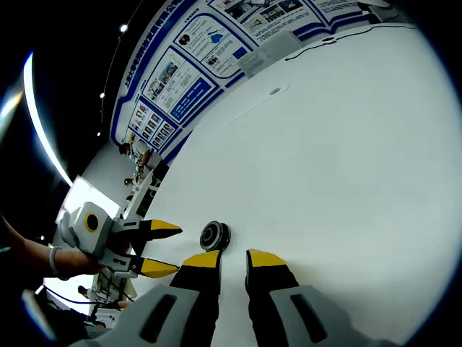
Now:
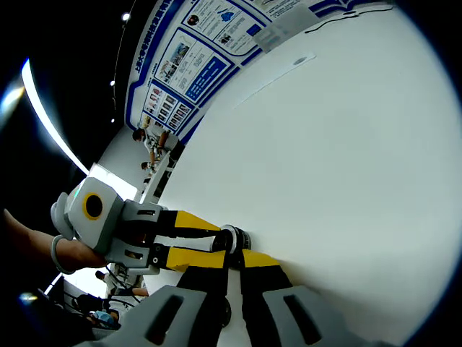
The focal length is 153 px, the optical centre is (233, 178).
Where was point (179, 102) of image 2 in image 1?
[164, 121]
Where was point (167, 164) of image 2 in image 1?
[150, 182]
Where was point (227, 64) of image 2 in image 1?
[212, 86]
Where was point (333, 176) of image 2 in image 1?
[285, 182]
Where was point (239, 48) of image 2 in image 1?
[224, 71]
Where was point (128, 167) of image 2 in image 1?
[111, 182]
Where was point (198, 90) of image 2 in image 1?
[182, 109]
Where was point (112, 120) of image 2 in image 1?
[98, 133]
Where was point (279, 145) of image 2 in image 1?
[251, 164]
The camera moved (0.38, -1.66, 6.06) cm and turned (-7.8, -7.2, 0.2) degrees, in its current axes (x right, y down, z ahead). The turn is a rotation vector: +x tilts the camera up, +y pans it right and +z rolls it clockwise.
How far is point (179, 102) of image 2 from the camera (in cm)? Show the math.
Same point in image 1: (164, 121)
Lens distortion: too large to triangulate
Estimated depth: about 261.3 cm
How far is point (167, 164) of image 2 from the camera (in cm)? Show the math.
Same point in image 1: (150, 182)
Lens distortion: too large to triangulate
Estimated depth: about 203.1 cm
